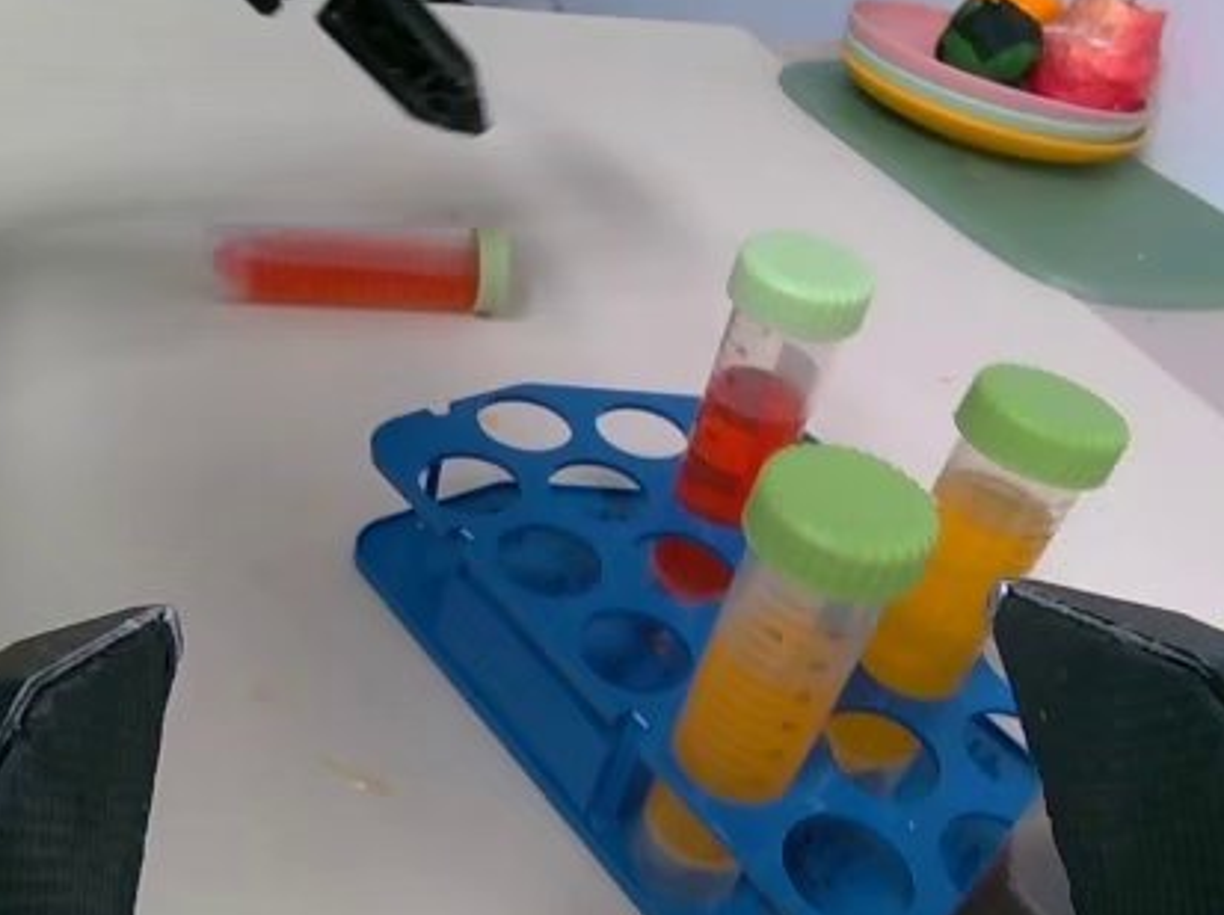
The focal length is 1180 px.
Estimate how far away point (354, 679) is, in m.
0.32
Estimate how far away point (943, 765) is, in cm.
26.9
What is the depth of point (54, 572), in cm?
32.6
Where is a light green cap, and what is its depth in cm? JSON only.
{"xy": [837, 516], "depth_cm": 21.4}
